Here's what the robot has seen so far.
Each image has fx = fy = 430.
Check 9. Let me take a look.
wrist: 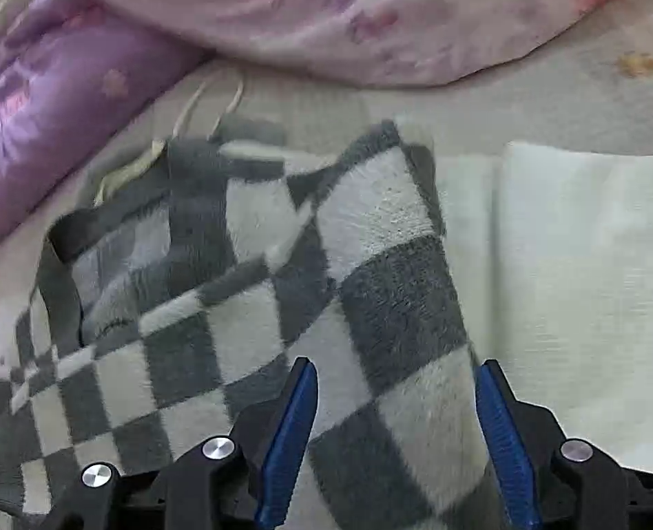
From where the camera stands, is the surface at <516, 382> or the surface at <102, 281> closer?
surface at <516, 382>
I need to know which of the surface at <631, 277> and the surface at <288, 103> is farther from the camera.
surface at <288, 103>
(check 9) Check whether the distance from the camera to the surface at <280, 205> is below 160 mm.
no
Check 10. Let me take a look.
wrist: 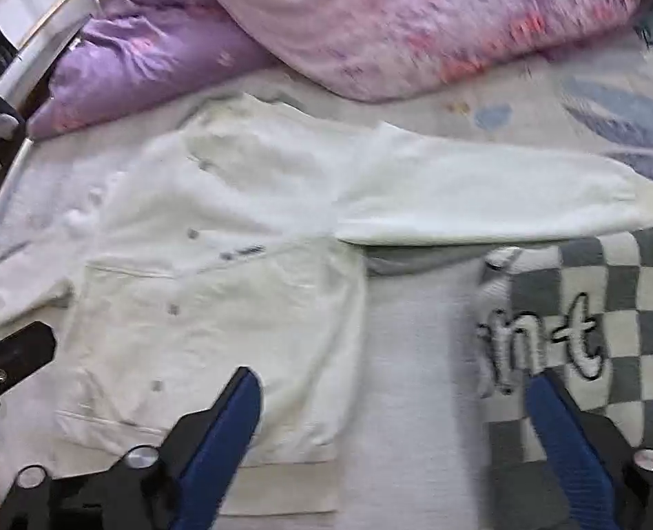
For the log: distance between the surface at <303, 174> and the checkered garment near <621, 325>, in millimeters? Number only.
474
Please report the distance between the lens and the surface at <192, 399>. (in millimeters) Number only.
498
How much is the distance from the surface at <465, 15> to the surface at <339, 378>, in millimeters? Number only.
617
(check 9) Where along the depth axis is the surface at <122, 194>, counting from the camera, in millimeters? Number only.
349
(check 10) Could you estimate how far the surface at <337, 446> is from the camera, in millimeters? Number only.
441
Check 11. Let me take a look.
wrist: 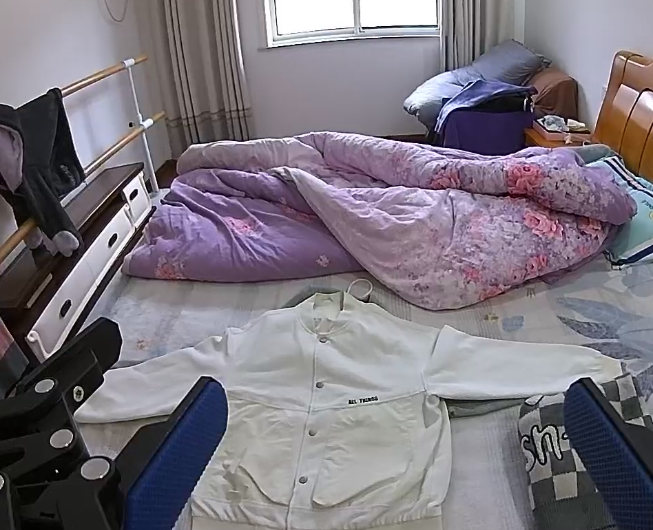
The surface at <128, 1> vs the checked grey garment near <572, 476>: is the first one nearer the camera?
no
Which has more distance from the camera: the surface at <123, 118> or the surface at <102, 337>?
surface at <123, 118>
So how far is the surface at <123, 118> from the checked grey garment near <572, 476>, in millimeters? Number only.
3302
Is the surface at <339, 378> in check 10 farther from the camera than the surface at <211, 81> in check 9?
yes
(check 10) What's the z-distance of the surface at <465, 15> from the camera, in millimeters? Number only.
611
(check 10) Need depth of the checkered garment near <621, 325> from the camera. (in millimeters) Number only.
346
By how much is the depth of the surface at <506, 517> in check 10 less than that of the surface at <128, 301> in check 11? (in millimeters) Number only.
894
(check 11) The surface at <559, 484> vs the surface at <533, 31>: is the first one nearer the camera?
yes
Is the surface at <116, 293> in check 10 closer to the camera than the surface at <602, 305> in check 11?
yes
